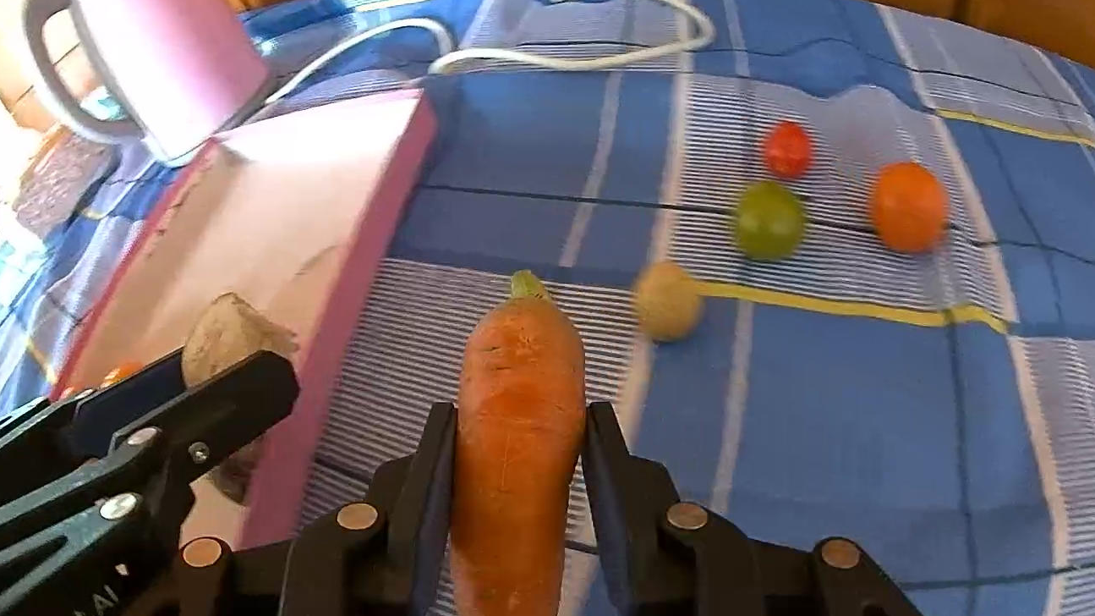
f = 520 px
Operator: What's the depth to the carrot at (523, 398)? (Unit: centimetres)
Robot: Depth: 11 cm.
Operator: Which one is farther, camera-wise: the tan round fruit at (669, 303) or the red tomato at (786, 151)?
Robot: The red tomato.
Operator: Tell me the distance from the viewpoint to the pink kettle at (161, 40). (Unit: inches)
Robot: About 13 in from the camera.
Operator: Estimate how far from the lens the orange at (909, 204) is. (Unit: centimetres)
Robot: About 17 cm.
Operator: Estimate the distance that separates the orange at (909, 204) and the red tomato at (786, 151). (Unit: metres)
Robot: approx 0.07 m
